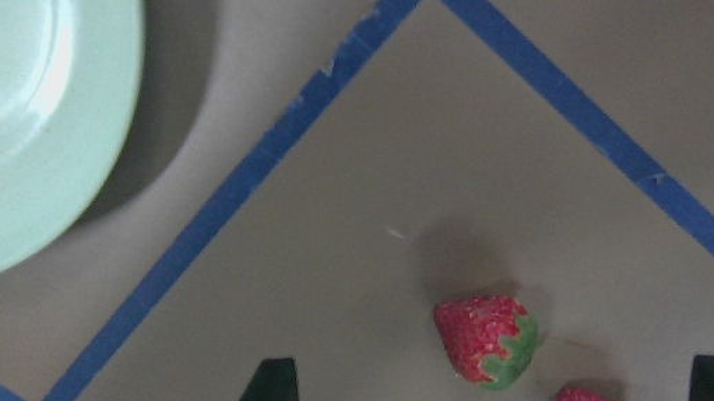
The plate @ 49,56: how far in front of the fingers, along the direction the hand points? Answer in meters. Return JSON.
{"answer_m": 0.058}
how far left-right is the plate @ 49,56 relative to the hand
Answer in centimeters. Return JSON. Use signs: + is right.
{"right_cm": -13.6}
